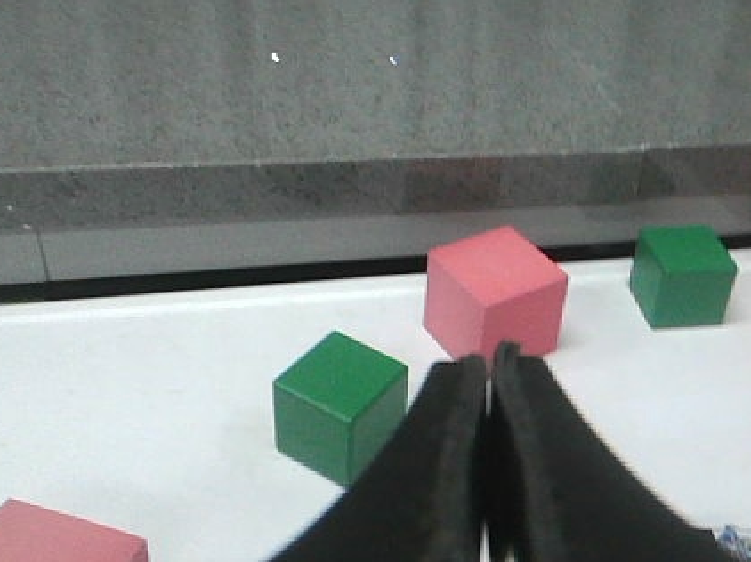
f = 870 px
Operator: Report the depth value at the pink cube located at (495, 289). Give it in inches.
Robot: Roughly 19.1 in
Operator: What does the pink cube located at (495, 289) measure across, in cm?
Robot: Roughly 8.0 cm
